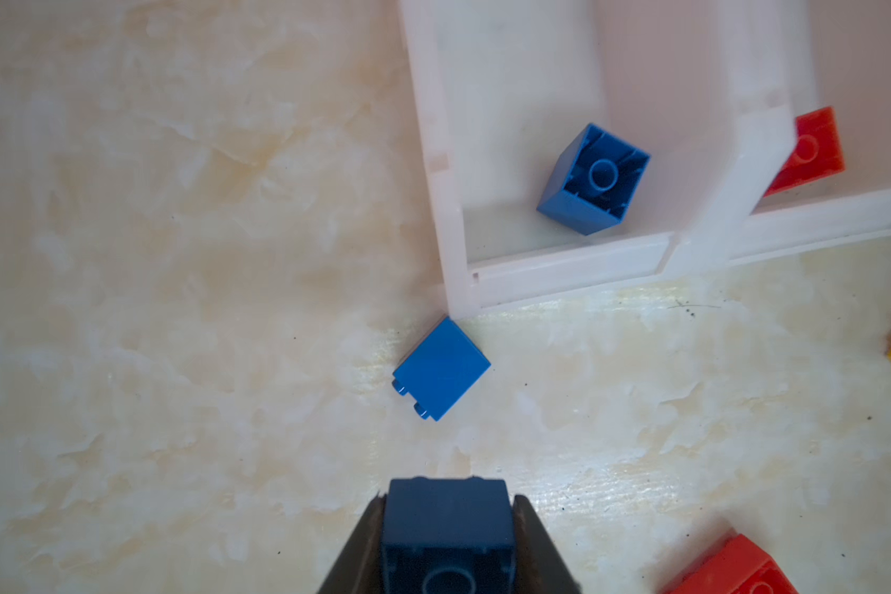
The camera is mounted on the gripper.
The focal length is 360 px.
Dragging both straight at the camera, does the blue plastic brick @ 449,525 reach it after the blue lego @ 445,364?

No

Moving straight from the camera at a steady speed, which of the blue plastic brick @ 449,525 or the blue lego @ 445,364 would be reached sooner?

The blue plastic brick

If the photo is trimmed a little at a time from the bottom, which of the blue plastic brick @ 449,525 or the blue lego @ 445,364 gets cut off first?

The blue plastic brick

